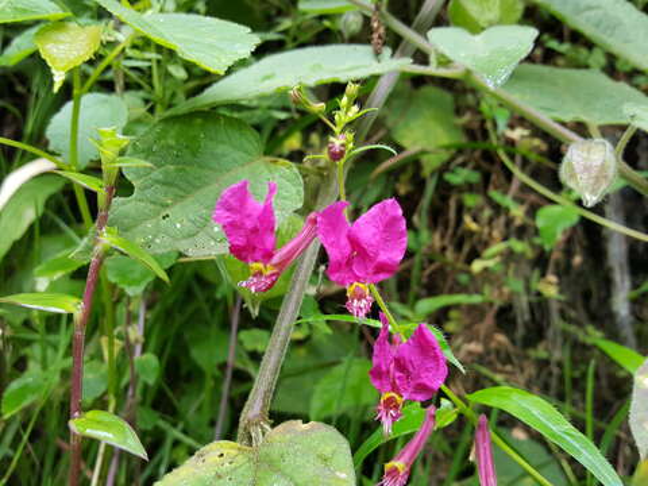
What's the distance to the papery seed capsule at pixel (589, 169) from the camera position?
Approximately 0.378 meters.
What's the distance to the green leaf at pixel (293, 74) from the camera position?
Approximately 0.379 meters.
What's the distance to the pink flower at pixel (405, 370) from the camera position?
Approximately 0.293 meters.
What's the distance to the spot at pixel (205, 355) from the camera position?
Approximately 0.451 meters.
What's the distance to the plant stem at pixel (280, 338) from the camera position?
Approximately 0.330 meters.
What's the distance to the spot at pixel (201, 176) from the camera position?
Approximately 0.360 meters.
